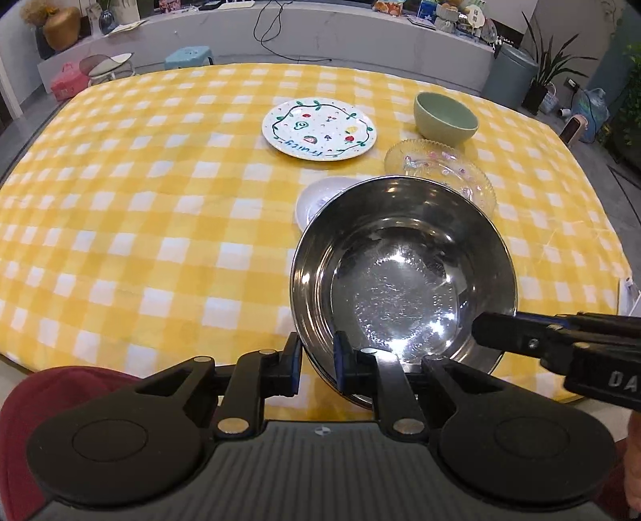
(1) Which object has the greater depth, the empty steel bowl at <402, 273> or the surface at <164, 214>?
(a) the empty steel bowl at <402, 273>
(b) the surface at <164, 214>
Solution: b
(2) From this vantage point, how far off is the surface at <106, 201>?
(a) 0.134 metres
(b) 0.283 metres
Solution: b
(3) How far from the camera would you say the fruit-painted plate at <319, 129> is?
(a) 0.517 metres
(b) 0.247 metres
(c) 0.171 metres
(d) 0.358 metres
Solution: d
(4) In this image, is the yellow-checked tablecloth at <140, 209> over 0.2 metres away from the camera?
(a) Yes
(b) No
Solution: a
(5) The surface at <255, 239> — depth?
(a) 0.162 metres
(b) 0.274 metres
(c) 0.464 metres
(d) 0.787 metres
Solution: b
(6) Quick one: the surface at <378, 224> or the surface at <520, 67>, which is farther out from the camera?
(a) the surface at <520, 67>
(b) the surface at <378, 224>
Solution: a
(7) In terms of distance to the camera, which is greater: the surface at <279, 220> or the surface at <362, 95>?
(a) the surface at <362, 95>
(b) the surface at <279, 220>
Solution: a
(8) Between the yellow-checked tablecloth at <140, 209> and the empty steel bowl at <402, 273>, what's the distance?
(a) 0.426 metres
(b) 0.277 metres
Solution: b
